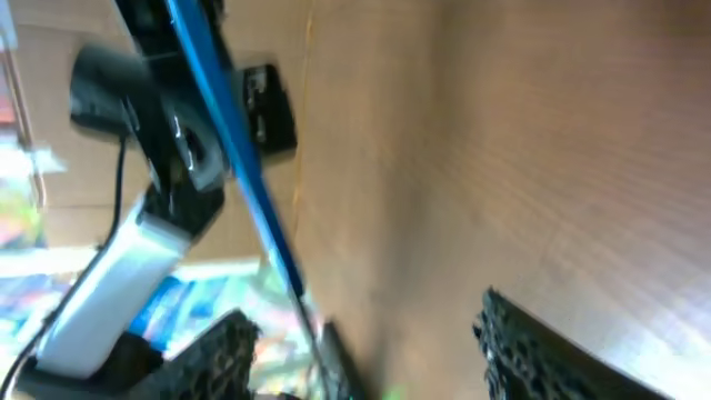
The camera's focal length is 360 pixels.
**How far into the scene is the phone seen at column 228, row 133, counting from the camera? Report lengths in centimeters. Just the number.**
14.4

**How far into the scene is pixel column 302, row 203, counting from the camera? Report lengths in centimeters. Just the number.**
97.5

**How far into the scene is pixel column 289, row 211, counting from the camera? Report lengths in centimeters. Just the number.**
104.3

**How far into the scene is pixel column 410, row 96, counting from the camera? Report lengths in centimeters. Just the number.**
45.0

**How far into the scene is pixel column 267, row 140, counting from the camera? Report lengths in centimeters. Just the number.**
25.2

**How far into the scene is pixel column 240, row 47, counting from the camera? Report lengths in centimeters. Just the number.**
84.8

